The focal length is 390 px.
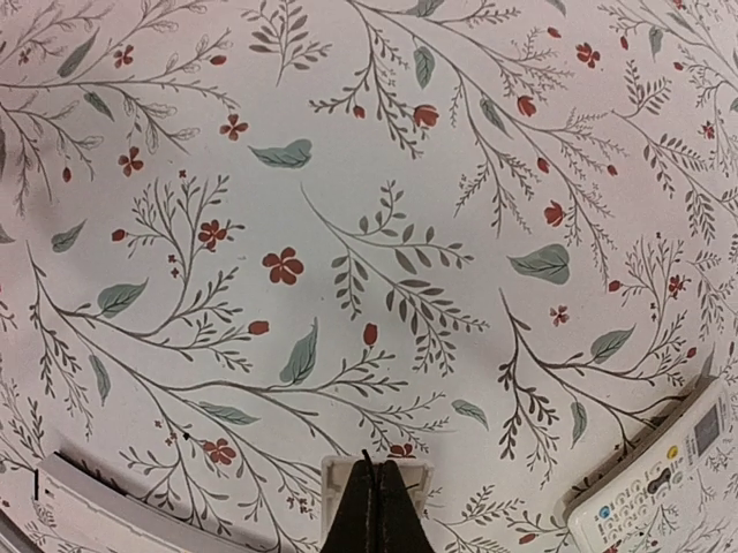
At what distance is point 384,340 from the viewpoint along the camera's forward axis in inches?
6.75

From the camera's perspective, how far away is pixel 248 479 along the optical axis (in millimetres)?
169

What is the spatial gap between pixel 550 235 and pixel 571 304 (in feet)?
0.119

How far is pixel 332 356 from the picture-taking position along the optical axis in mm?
170

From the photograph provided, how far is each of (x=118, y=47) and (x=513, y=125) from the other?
212mm

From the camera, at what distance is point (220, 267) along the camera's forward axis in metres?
0.166

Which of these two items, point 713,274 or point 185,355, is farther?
point 713,274

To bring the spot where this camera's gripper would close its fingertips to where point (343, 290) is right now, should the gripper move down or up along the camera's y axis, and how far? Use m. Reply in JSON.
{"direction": "up", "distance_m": 0.045}

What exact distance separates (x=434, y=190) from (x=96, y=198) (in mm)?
164

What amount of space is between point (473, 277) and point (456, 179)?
1.77 inches

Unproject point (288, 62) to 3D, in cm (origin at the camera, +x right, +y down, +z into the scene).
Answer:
(-3.9, -9.9, 16.5)

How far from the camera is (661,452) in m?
0.163

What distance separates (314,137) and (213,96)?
0.178 ft

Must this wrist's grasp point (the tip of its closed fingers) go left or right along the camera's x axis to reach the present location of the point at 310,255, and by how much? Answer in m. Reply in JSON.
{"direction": "left", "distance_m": 0.027}

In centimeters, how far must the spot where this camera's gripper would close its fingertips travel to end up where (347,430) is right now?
8.2

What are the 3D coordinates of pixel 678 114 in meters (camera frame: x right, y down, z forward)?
(0.194, -0.100, 0.181)

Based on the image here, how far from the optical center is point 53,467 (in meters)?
0.146

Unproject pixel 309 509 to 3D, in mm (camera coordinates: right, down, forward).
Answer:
(-31, 118, 171)

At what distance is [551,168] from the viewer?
0.175 meters

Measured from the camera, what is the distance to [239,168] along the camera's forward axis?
0.165 meters

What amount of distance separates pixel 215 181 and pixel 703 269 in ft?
0.924

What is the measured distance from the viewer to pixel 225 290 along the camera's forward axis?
6.53 inches

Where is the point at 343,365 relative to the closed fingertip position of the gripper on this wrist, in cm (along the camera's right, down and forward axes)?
(-1.4, -1.2, 7.7)
